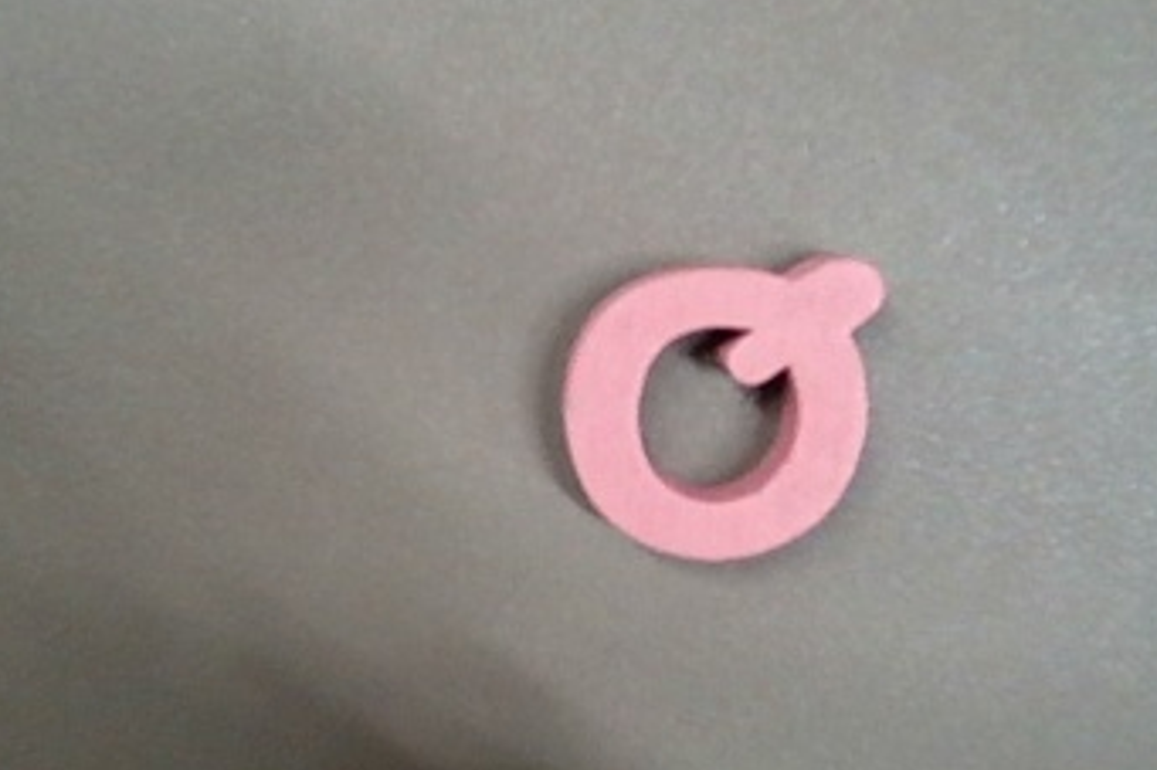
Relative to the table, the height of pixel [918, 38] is 0 cm.
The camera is 15 cm above the table.
